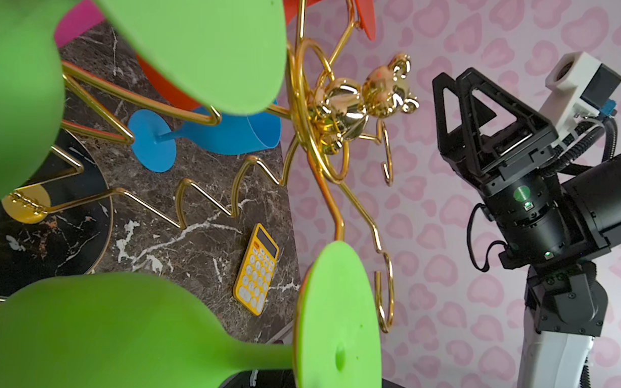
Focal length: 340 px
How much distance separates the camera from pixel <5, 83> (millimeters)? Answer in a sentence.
In this image, the depth of pixel <5, 83> is roughly 93mm.
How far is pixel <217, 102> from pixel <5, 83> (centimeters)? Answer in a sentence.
The estimated distance from pixel <5, 83> to pixel <217, 102> is 6cm.
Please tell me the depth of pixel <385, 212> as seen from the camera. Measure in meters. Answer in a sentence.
Looking through the camera, pixel <385, 212> is about 0.80m away.
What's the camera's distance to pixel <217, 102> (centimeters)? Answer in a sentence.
The distance from the camera to pixel <217, 102> is 8cm.
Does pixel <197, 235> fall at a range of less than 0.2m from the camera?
No
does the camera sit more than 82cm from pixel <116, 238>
No
